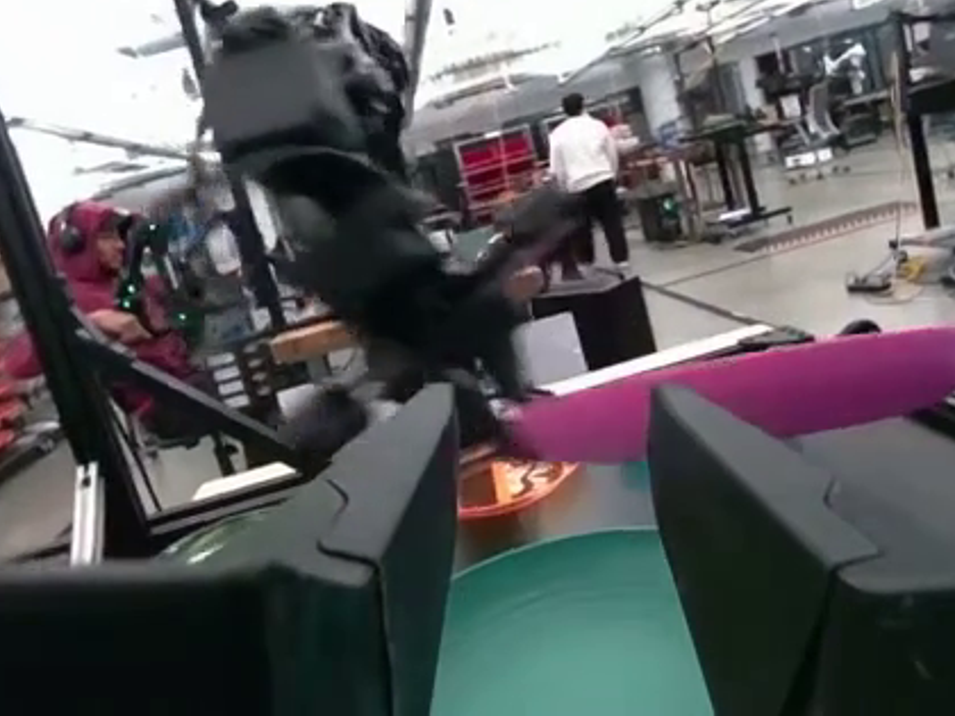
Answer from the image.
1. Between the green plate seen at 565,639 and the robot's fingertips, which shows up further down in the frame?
The green plate seen at 565,639
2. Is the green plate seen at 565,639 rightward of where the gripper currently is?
Yep
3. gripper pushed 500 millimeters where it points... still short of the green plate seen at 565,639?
Nope
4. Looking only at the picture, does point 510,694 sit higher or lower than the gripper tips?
Lower
